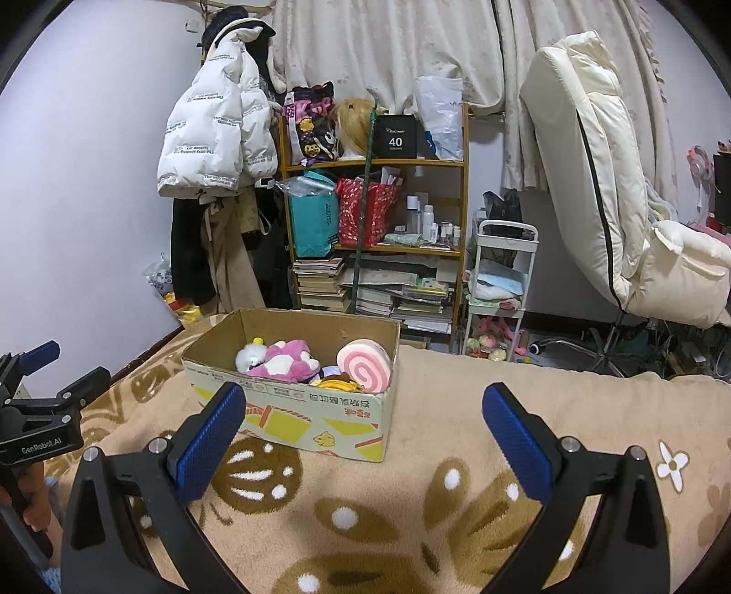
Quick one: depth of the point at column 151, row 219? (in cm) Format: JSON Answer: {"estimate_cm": 95.6}
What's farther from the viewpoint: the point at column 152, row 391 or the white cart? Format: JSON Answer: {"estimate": "white cart"}
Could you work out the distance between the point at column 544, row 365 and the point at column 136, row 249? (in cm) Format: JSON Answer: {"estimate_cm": 180.7}
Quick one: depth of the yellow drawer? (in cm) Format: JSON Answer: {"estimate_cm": null}
